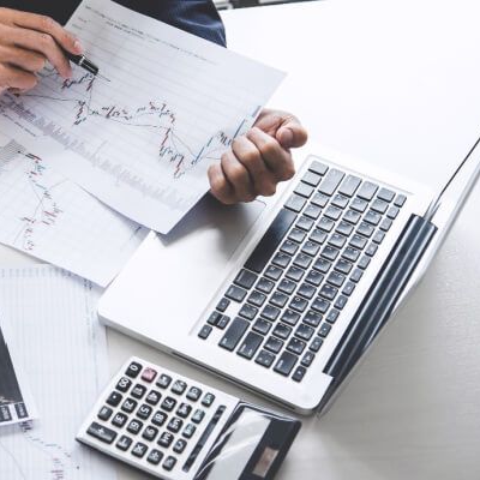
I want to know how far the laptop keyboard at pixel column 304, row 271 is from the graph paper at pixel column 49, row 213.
About 26.9 centimeters.
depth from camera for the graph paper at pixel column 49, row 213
About 140.0 centimeters.
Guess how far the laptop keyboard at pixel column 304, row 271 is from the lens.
About 132.5 centimeters.
